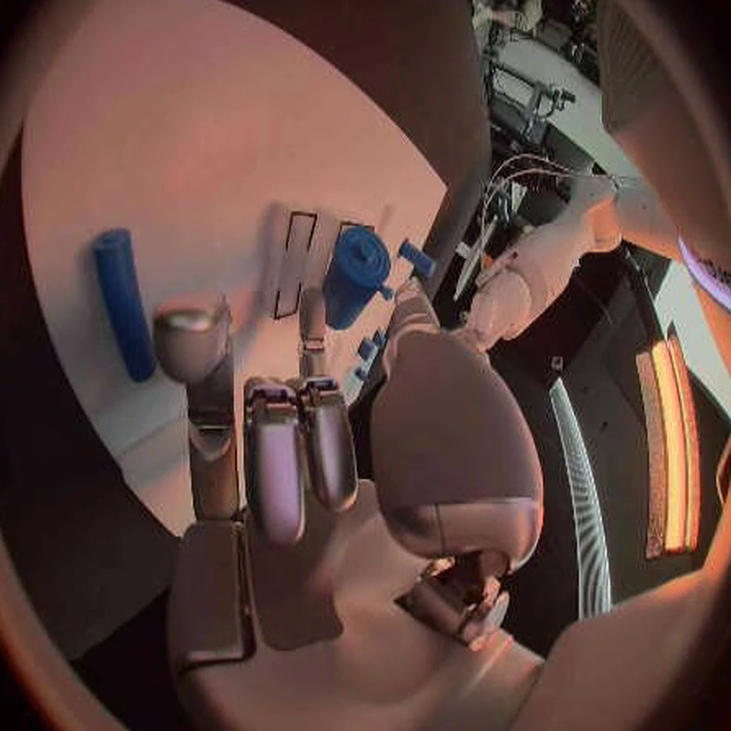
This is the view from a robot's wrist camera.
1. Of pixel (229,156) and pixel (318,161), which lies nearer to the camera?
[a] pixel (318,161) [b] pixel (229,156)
b
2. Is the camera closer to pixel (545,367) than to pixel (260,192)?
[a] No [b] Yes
a
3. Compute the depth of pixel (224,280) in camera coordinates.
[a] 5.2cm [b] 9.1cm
b
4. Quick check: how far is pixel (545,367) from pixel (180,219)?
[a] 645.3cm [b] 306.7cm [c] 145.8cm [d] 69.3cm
b
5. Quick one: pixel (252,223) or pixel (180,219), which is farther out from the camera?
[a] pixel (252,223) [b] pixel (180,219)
a
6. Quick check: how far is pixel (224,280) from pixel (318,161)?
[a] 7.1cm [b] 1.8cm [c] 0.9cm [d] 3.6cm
a
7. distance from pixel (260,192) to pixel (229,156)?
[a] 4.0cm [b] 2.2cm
b
